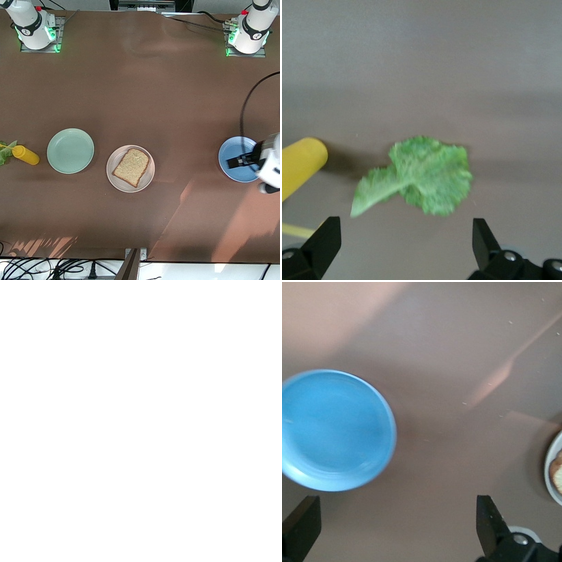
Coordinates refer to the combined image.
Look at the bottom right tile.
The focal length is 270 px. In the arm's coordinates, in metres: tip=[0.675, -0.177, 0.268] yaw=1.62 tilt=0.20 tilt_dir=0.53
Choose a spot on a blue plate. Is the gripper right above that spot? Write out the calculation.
Blue plate: pixel (328, 429)
Spot straight below the gripper: (393, 395)
Gap right in the image ≈ -0.109 m
Gap up in the image ≈ -0.051 m
Image right, in the arm's axes = (cos(yaw), sin(yaw)) = (cos(1.62), sin(1.62)) = (-0.049, 0.999)
Image up, in the arm's axes = (-sin(yaw), cos(yaw)) = (-0.999, -0.049)
Move = gap right * image right + gap up * image up = -0.109 * (-0.049, 0.999) + (-0.051) * (-0.999, -0.049) = (0.056, -0.106) m
Target = tip + move = (0.675, -0.177) + (0.056, -0.106) = (0.731, -0.283) m
Length of the move = sqrt(0.056^2 + (-0.106)^2) = 0.120 m
Lined up (within 0.02 m)? 0.120 >= 0.02, so no
